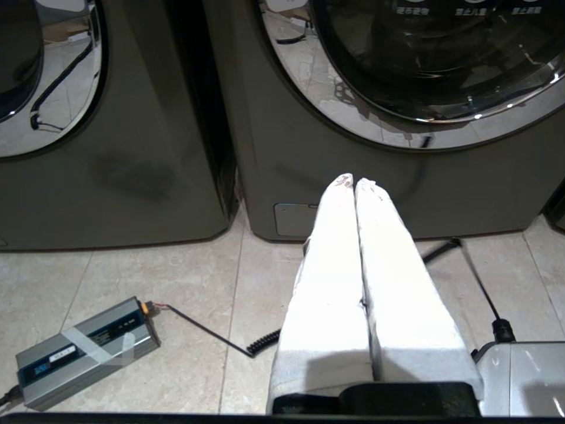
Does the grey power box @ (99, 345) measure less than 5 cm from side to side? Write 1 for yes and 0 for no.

0

